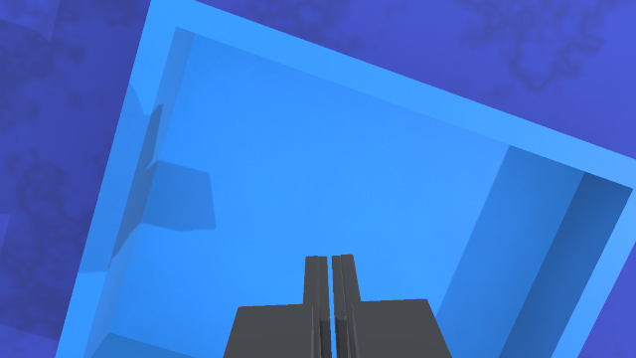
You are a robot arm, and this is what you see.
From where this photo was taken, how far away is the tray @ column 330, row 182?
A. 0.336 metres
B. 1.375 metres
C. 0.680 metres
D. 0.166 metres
D
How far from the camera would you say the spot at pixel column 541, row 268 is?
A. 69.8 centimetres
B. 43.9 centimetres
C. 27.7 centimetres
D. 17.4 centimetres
D
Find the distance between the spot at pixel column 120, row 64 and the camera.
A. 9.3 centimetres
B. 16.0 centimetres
B
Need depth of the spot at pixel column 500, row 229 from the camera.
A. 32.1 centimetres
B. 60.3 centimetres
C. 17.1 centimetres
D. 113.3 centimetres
C
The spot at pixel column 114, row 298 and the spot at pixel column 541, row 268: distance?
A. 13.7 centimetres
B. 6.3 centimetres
A
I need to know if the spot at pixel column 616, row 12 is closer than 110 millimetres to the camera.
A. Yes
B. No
B
